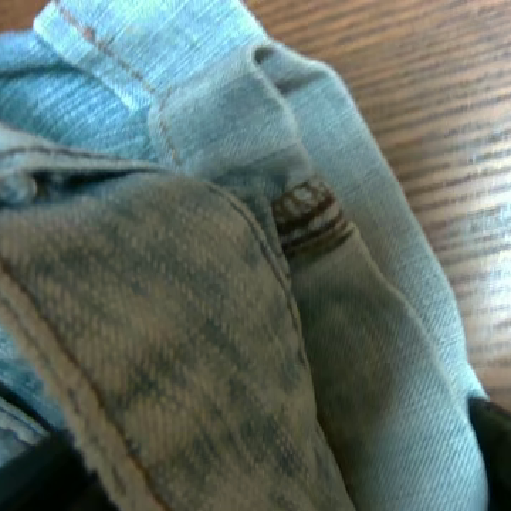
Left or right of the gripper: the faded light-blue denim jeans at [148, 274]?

left

